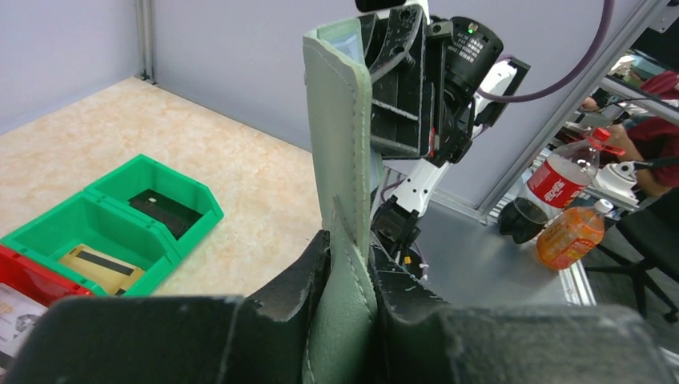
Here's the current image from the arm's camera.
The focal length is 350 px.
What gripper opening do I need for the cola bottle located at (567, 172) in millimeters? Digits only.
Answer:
101
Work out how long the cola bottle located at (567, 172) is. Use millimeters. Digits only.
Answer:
335
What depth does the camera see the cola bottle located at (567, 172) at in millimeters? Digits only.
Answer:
765
